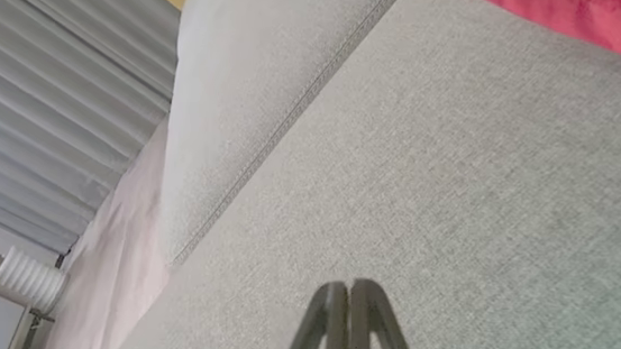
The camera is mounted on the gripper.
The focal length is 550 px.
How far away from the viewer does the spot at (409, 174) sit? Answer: 24 centimetres.
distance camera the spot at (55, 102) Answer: 363 centimetres.
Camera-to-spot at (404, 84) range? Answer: 29 centimetres.
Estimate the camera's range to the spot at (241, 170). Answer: 62 centimetres.
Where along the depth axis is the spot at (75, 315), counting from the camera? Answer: 260 centimetres.
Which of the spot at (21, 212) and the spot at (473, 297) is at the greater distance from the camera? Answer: The spot at (21, 212).
